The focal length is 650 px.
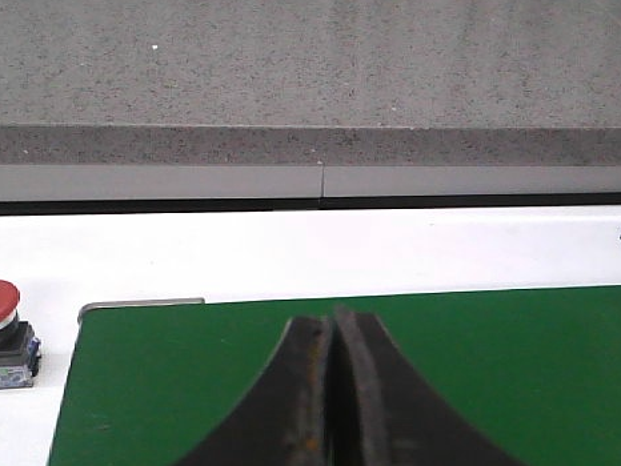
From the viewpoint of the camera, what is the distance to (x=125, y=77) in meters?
0.610

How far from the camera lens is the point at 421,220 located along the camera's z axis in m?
0.624

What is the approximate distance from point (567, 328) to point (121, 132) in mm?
379

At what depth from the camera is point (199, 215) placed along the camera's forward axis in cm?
61.6

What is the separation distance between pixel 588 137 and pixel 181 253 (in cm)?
38.0

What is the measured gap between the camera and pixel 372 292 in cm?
54.8

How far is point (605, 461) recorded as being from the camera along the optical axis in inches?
14.18

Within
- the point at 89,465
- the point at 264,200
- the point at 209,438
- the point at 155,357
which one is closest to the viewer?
the point at 209,438

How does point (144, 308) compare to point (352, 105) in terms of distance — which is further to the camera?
point (352, 105)

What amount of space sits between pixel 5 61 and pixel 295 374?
626 millimetres

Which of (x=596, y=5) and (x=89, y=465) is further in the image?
(x=596, y=5)

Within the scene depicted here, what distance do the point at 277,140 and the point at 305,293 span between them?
13.6 cm

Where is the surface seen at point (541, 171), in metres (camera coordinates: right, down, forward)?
(0.223, -0.060, 0.625)

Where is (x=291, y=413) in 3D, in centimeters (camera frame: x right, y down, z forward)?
(-0.2, 2.2, 8.1)

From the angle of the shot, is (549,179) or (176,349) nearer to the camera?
(176,349)

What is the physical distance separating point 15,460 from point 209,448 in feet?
1.350

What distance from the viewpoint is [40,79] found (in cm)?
60.0

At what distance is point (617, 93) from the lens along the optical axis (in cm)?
63.3

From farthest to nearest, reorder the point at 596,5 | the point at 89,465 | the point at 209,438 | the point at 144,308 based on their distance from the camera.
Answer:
the point at 596,5, the point at 144,308, the point at 89,465, the point at 209,438

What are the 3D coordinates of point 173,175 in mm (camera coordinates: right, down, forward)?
(-124, -53, 596)

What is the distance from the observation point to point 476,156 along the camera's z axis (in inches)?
23.46

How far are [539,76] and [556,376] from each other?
362 millimetres

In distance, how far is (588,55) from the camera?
70.2 cm
